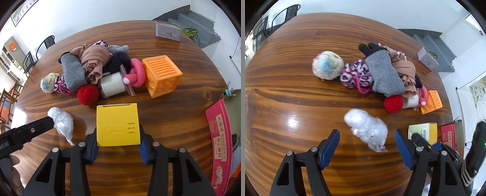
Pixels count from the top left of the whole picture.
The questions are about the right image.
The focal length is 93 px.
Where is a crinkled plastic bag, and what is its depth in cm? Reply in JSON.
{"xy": [365, 128], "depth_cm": 13.4}
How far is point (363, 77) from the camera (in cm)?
16.4
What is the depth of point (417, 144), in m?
0.137
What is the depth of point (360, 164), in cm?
14.3
